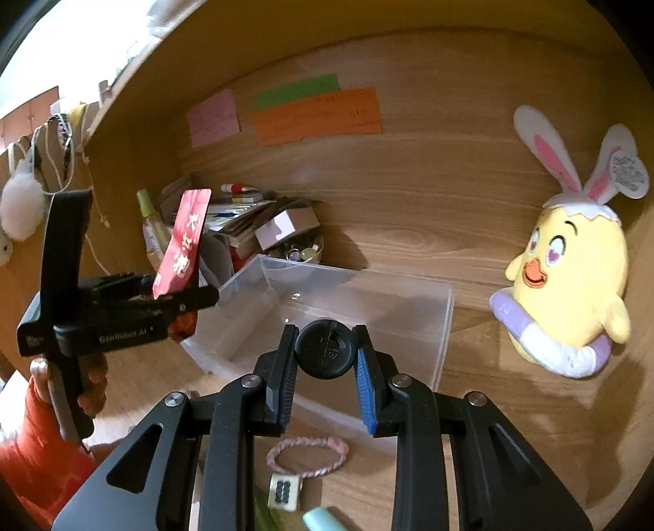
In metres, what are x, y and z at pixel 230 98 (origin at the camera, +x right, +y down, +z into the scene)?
(-0.158, -0.298, 0.338)

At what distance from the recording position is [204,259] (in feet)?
1.147

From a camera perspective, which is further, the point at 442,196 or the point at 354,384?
the point at 442,196

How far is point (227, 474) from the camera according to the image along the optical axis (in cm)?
3.9

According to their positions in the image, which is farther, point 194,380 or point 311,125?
point 311,125

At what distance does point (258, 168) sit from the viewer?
0.401 meters

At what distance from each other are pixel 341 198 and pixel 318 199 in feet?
0.135

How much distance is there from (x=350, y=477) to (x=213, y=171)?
0.537 meters

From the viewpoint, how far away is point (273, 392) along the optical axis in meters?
0.072

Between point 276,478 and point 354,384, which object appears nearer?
point 276,478

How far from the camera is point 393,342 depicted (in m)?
0.281

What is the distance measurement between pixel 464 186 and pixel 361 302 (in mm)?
197

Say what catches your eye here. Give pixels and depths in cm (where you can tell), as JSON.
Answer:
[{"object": "clear plastic bin", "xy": [409, 327]}, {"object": "black round cap", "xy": [324, 354], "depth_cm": 10.2}]

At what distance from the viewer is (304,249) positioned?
370mm

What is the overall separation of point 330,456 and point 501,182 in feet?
1.153

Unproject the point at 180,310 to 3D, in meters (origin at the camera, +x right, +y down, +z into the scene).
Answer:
(-0.107, 0.029, 0.168)

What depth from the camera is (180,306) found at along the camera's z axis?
0.167 metres

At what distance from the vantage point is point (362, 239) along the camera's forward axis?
0.389 metres
